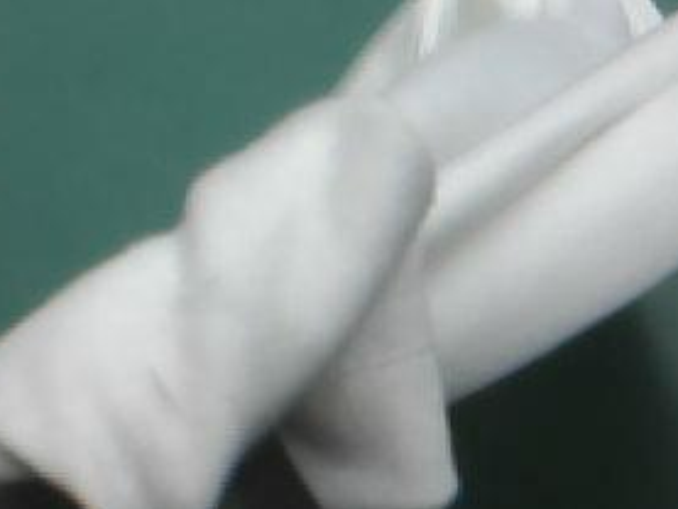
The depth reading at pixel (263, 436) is 11 cm.
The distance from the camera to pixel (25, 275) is 62 cm.
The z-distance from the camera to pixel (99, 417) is 9 cm.
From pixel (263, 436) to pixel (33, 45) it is 64 cm.
